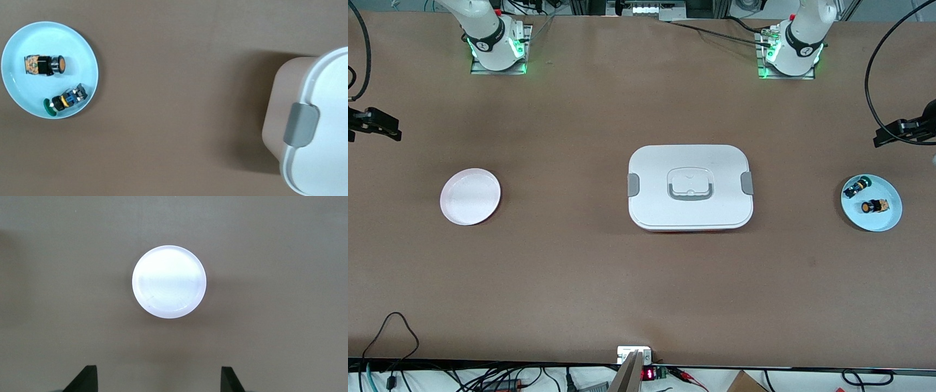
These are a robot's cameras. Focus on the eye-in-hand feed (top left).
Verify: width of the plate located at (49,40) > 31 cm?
No.
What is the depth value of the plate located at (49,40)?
Relative to the camera, the plate located at (49,40) sits at a depth of 49.3 cm.
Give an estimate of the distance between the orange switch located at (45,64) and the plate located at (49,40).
The actual distance between the orange switch located at (45,64) and the plate located at (49,40) is close to 5.3 cm.
